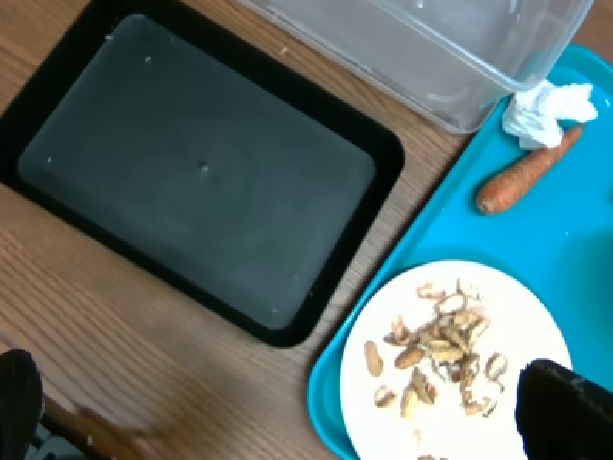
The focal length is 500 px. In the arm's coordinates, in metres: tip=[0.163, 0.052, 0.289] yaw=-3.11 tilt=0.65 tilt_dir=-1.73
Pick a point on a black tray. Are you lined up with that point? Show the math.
Black tray: pixel (164, 136)
Going straight down, the gripper lands at: (222, 315)
Gap right in the picture: about -0.050 m
Gap up in the picture: about 0.139 m
Picture right, in the arm's axes = (cos(yaw), sin(yaw)) = (cos(-3.11), sin(-3.11)) = (-1.000, -0.032)
Picture up, in the arm's axes = (-sin(yaw), cos(yaw)) = (0.032, -1.000)
Move = gap right * picture right + gap up * picture up = -0.050 * (-1.000, -0.032) + 0.139 * (0.032, -1.000) = (0.054, -0.137) m
Target = tip + move = (0.163, 0.052) + (0.054, -0.137) = (0.217, -0.085) m
Length of the move = sqrt(0.054^2 + (-0.137)^2) = 0.147 m
Lined up (within 0.02 m)? 0.147 >= 0.02, so no
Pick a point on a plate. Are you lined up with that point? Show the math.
Plate: pixel (476, 440)
Going straight down, the gripper lands at: (222, 315)
Gap right in the picture: about 0.197 m
Gap up in the picture: about -0.094 m
Picture right, in the arm's axes = (cos(yaw), sin(yaw)) = (cos(-3.11), sin(-3.11)) = (-1.000, -0.032)
Picture up, in the arm's axes = (-sin(yaw), cos(yaw)) = (0.032, -1.000)
Move = gap right * picture right + gap up * picture up = 0.197 * (-1.000, -0.032) + (-0.094) * (0.032, -1.000) = (-0.200, 0.088) m
Target = tip + move = (0.163, 0.052) + (-0.200, 0.088) = (-0.037, 0.140) m
Length of the move = sqrt((-0.200)^2 + 0.088^2) = 0.219 m
Lined up (within 0.02 m)? 0.219 >= 0.02, so no
